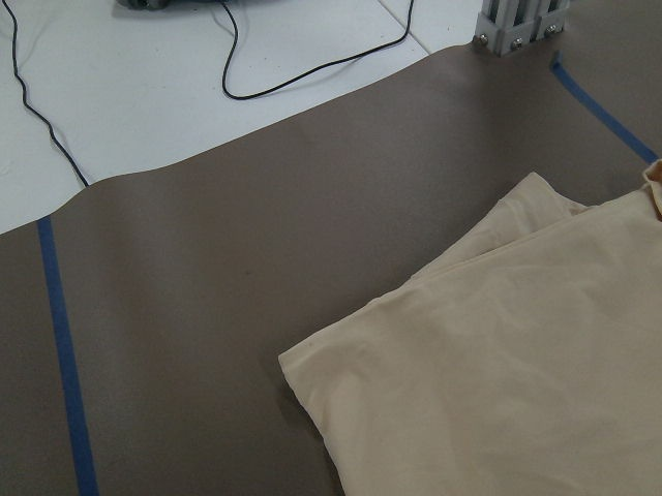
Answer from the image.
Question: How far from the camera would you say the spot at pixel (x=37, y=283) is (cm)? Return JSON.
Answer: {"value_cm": 32.0}

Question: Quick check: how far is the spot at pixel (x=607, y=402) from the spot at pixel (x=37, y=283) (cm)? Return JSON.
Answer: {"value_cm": 35.1}

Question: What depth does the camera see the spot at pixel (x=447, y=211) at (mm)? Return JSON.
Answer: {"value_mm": 318}

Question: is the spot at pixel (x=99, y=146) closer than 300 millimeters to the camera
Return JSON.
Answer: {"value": false}

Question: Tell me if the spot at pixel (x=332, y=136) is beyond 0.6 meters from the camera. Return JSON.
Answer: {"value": false}

